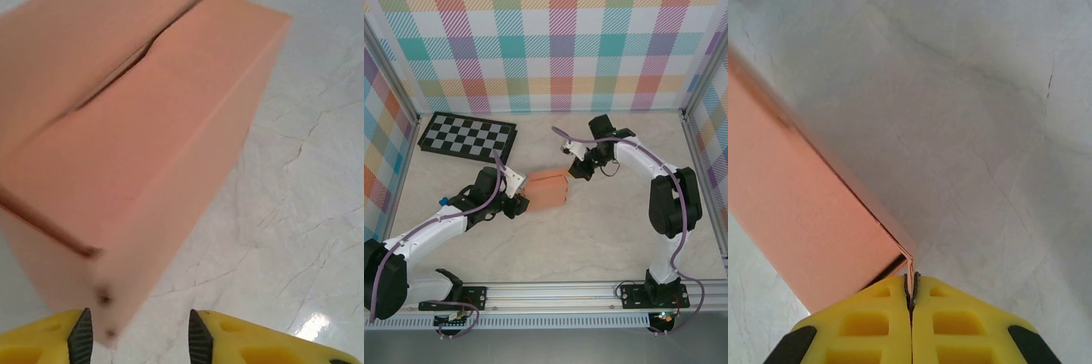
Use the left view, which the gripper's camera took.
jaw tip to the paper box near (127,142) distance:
5.8 centimeters.
